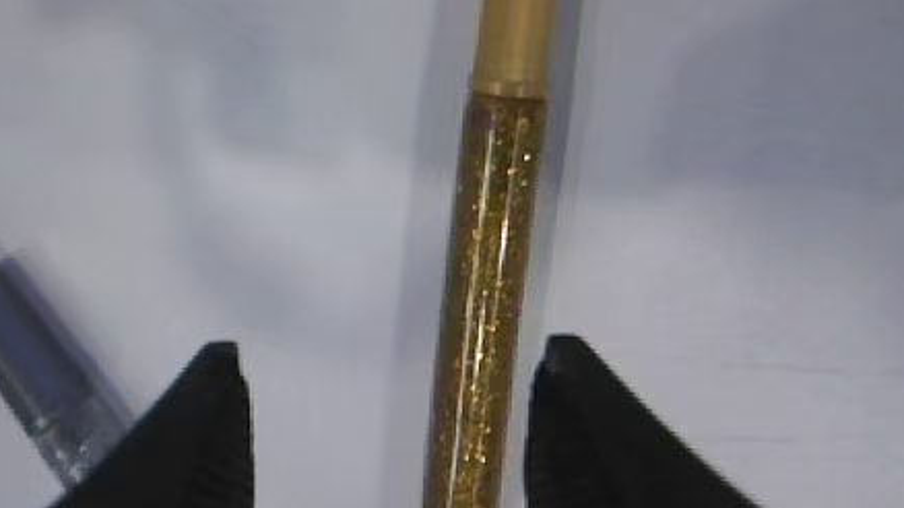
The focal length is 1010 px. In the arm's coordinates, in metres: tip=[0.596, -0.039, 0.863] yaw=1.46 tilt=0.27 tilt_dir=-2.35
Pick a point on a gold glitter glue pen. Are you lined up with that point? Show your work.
Gold glitter glue pen: pixel (488, 265)
Where the gripper would land: (449, 221)
Error right in the image: about 0.007 m
Error up in the image: about -0.007 m
Image right, in the arm's axes = (cos(yaw), sin(yaw)) = (cos(1.46), sin(1.46)) = (0.111, 0.994)
Image up, in the arm's axes = (-sin(yaw), cos(yaw)) = (-0.994, 0.111)
Move = error right * image right + error up * image up = 0.007 * (0.111, 0.994) + (-0.007) * (-0.994, 0.111) = (0.008, 0.006) m
Target = tip + move = (0.596, -0.039) + (0.008, 0.006) = (0.604, -0.033) m
Length of the move = sqrt(0.008^2 + 0.006^2) = 0.010 m
Lined up (within 0.02 m)? 0.010 < 0.02, so yes
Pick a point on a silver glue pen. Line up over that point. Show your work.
Silver glue pen: pixel (40, 370)
Where the gripper would land: (449, 221)
Error right in the image: about -0.078 m
Error up in the image: about -0.034 m
Image right, in the arm's axes = (cos(yaw), sin(yaw)) = (cos(1.46), sin(1.46)) = (0.111, 0.994)
Image up, in the arm's axes = (-sin(yaw), cos(yaw)) = (-0.994, 0.111)
Move = error right * image right + error up * image up = -0.078 * (0.111, 0.994) + (-0.034) * (-0.994, 0.111) = (0.025, -0.081) m
Target = tip + move = (0.596, -0.039) + (0.025, -0.081) = (0.621, -0.120) m
Length of the move = sqrt(0.025^2 + (-0.081)^2) = 0.085 m
Lined up already (within 0.02 m)? 0.085 >= 0.02, so no
